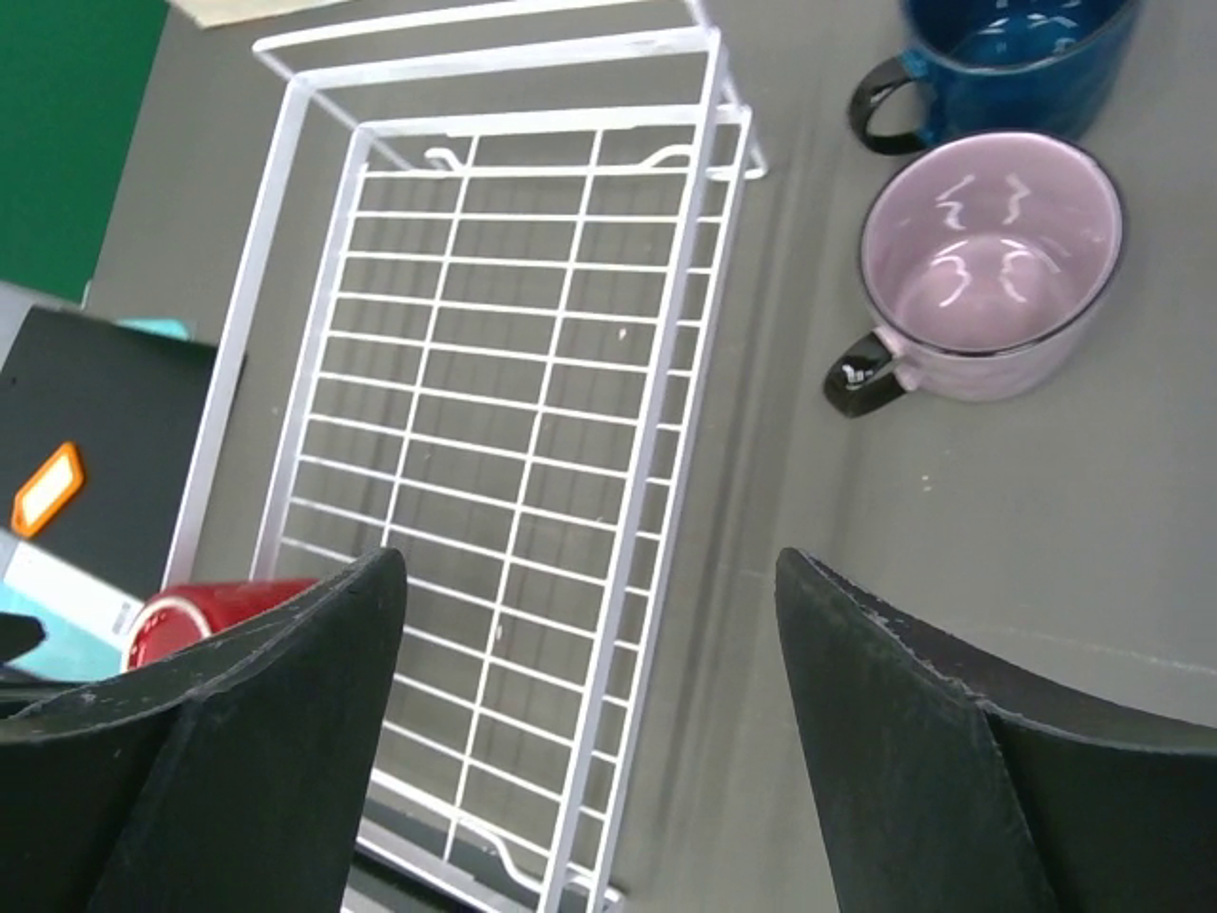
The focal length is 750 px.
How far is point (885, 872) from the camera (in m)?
0.092
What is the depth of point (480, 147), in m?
0.496
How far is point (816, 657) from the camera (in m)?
0.120
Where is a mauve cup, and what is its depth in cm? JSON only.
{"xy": [991, 246], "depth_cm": 34.6}
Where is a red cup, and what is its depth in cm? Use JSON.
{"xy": [187, 613], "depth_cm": 35.5}
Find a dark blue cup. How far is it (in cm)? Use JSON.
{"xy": [1071, 52], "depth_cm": 27.3}
